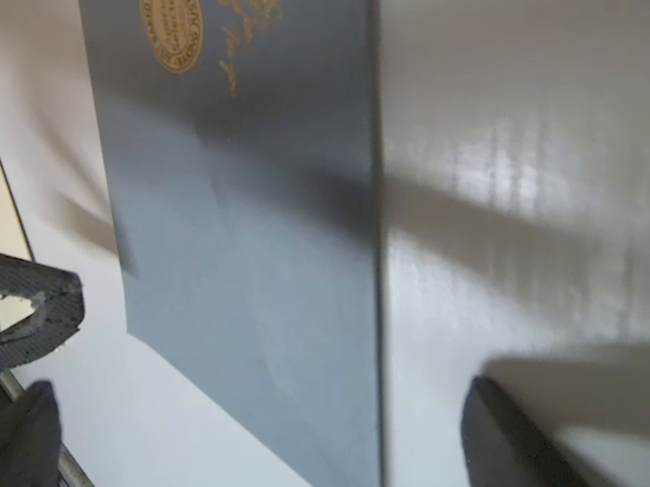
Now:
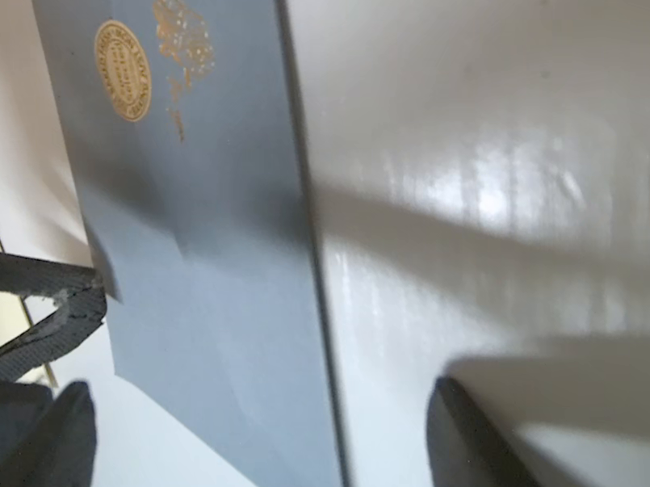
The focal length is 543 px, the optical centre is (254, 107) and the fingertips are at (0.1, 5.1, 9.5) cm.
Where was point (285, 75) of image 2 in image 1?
[366, 33]
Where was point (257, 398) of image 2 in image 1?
[290, 369]
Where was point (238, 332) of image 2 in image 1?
[276, 302]
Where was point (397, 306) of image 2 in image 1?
[443, 296]
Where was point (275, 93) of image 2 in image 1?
[351, 52]
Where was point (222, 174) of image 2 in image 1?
[276, 135]
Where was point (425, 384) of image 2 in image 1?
[463, 379]
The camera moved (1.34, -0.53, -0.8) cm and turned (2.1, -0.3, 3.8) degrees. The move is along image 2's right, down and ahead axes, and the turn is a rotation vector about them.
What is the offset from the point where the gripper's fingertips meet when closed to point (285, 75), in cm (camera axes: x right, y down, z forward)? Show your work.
In image 1: (366, 33)
Lens distortion: small
Corrected for the turn = (366, 33) rotated by (-2.1, 0.3, -3.8) degrees = (364, 46)
Parallax in x = 364 - 285 = 79 px
Pixels from centre = 364 - 254 = 110 px
Depth = (focal length * move right - pixels from centre * move ahead) / parallax = (543 * 1.34 - 110 * (-0.8)) / 79 = (727.62 - (-88)) / 79 = 815.62 / 79 = 10.3 cm
Right of the camera = (x - centre x) * depth / focal length = (285 - 254) * 10.3 / 543 = 0.6 cm
Down from the camera = (y - centre y) * depth / focal length = (75 - 107) * 10.3 / 543 = -0.6 cm
From the fingertips = (right, down, depth) - fingertips = (0.6, -0.6, 10.3) - (0.1, 5.1, 9.5) = (0.5, -5.7, 0.8) cm
If I closed now, would that point be between the fingertips? no
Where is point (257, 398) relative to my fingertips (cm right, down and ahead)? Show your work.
In image 1: (290, 369)
Lens distortion: small
Corrected for the turn = (290, 369) rotated by (-2.1, 0.3, -3.8) degrees = (312, 391)
Parallax in x = 312 - 257 = 55 px
Pixels from centre = 312 - 254 = 58 px
Depth = (focal length * move right - pixels from centre * move ahead) / parallax = (543 * 1.34 - 58 * (-0.8)) / 55 = (727.62 - (-46.4)) / 55 = 774.02 / 55 = 14.1 cm
Right of the camera: about 0.1 cm
Down from the camera: about 7.1 cm
From the fingertips = (right, down, depth) - fingertips = (0.1, 7.1, 14.1) - (0.1, 5.1, 9.5) = (0.0, 2.0, 4.6) cm
If I closed now, would that point be between the fingertips? no
